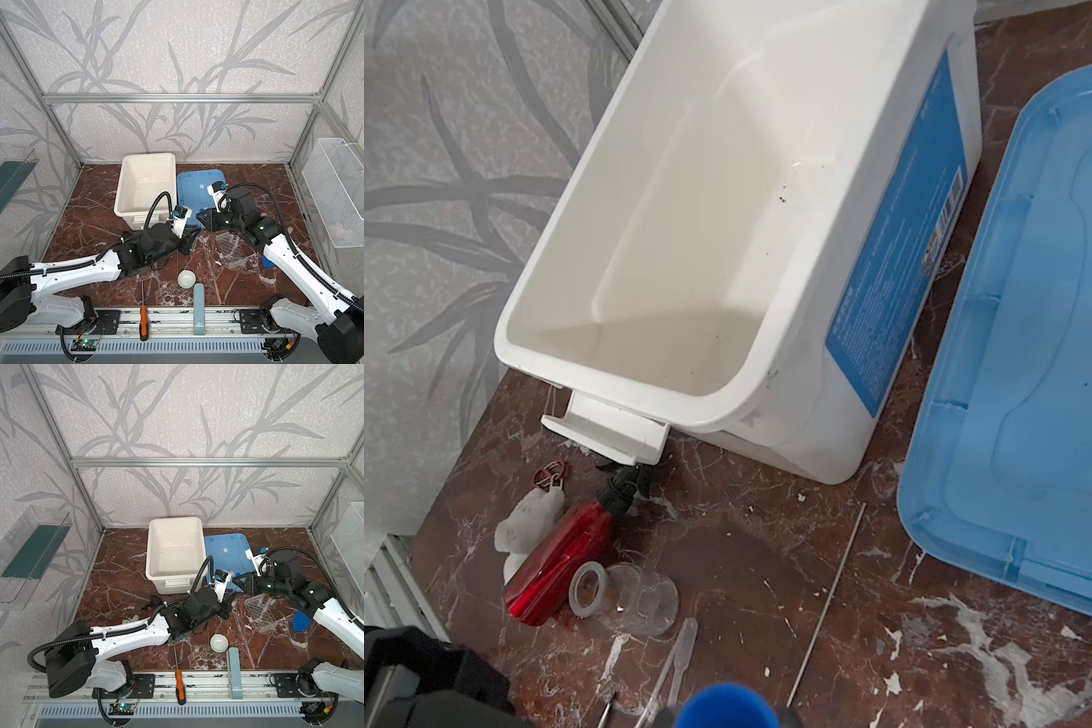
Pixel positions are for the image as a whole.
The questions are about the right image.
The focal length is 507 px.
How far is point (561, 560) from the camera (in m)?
0.438
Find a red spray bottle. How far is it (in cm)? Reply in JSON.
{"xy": [564, 547], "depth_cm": 43.7}
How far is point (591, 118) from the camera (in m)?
0.726
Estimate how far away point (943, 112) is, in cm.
30.5
